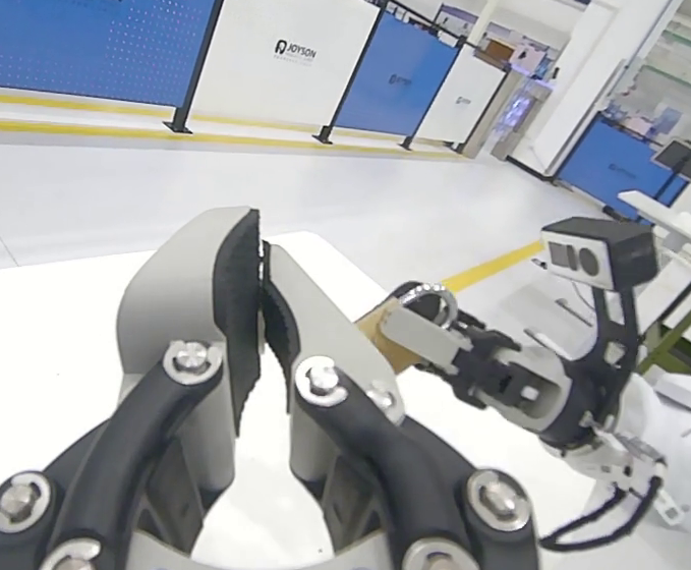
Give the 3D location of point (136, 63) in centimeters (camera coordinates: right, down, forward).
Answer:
(-103.7, -111.0, 225.3)

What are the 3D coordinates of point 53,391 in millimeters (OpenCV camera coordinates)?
(-264, 98, 414)

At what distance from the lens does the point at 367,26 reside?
340.7 cm

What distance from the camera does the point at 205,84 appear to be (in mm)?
2681

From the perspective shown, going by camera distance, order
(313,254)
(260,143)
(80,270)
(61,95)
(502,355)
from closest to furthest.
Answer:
(502,355)
(80,270)
(313,254)
(61,95)
(260,143)

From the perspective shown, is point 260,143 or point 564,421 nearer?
point 564,421

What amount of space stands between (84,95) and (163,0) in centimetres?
59.7

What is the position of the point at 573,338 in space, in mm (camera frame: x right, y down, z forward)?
(1241, 289, 2847)

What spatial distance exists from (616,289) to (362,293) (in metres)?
0.543

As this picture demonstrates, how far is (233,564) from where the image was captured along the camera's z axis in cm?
38.7

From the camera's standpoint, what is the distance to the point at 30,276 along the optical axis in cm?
50.0

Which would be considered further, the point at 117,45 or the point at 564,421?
the point at 117,45

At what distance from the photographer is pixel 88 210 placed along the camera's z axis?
166.8 centimetres

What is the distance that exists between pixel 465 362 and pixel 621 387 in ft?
0.342

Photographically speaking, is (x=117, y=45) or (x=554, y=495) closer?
(x=554, y=495)

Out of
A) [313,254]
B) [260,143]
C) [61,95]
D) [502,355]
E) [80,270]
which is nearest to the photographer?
[502,355]

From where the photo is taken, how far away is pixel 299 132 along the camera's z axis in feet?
11.765

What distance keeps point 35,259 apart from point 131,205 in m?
0.524

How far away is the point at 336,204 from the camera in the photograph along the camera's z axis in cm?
276.9

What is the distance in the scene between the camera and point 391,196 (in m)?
3.305

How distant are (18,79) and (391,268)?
6.302ft

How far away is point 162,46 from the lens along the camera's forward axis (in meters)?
2.309

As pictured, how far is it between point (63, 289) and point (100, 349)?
0.310ft
